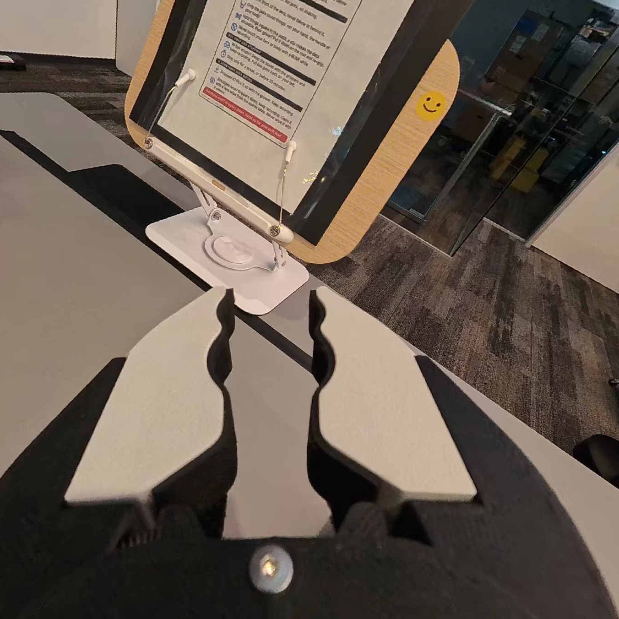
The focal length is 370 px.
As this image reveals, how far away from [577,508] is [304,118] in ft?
1.826

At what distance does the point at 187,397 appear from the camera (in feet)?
0.263

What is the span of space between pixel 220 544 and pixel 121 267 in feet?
1.545

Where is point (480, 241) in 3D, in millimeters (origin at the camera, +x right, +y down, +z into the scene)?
(1391, -568, 3244)

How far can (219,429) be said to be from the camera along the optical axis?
7.3 cm

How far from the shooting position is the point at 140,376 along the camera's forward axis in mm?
84

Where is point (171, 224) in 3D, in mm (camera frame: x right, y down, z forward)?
(-218, -130, 550)

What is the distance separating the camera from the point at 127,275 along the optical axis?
448 mm

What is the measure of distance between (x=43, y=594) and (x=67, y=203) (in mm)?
581

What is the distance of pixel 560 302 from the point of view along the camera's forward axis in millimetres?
2914

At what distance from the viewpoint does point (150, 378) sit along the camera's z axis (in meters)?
0.084

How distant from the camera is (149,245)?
505mm

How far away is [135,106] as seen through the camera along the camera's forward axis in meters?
0.428

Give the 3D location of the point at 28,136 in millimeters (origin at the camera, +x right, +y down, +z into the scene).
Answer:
(-471, -286, 571)

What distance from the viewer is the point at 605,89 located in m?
3.025
